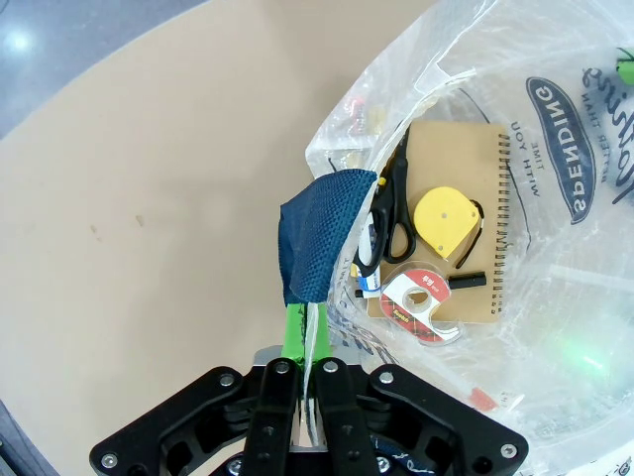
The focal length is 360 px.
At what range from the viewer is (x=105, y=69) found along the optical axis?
31.7 centimetres

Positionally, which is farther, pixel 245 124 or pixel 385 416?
pixel 245 124

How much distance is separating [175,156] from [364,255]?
0.242 meters

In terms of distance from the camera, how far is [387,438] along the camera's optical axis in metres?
0.108

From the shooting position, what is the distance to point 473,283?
231 millimetres

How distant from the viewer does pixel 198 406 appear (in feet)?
0.311

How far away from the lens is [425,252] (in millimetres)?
233

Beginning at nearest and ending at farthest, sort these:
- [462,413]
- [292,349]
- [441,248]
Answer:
[462,413], [292,349], [441,248]

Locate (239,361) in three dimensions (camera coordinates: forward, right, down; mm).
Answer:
(381, -95, 118)

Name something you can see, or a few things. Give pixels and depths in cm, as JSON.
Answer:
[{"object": "tape dispenser", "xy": [421, 298], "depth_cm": 23.4}, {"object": "notebook", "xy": [451, 153], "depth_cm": 22.5}, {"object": "tape measure", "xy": [446, 219], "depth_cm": 22.3}]

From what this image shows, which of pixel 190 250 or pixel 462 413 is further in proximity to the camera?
pixel 190 250

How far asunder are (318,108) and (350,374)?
0.316 meters

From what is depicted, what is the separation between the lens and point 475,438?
0.081 metres

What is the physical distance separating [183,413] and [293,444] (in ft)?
0.110

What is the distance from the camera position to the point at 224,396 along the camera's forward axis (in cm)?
10.0

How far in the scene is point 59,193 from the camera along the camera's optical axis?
0.327 metres

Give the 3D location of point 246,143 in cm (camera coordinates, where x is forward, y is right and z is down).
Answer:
(35.5, -8.1, -11.7)

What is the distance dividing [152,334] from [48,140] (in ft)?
0.864
